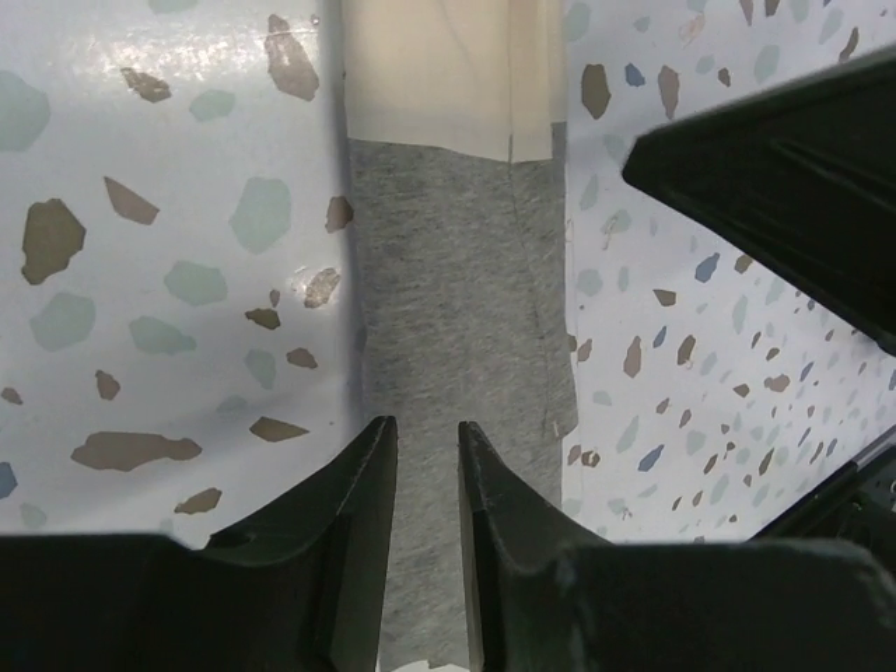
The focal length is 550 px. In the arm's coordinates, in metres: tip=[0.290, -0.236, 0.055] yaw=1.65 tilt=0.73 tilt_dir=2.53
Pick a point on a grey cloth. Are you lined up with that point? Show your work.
Grey cloth: pixel (458, 234)
Going straight down, the gripper lands at: (380, 390)
Error right in the picture: about 0.027 m
Error up in the picture: about 0.049 m
Picture right, in the arm's axes = (cos(yaw), sin(yaw)) = (cos(1.65), sin(1.65)) = (-0.079, 0.997)
Picture up, in the arm's axes = (-sin(yaw), cos(yaw)) = (-0.997, -0.079)
Move = error right * picture right + error up * picture up = 0.027 * (-0.079, 0.997) + 0.049 * (-0.997, -0.079) = (-0.051, 0.023) m
Target = tip + move = (0.290, -0.236) + (-0.051, 0.023) = (0.239, -0.213) m
Length of the move = sqrt((-0.051)^2 + 0.023^2) = 0.056 m
Lined up (within 0.02 m)? 0.056 >= 0.02, so no
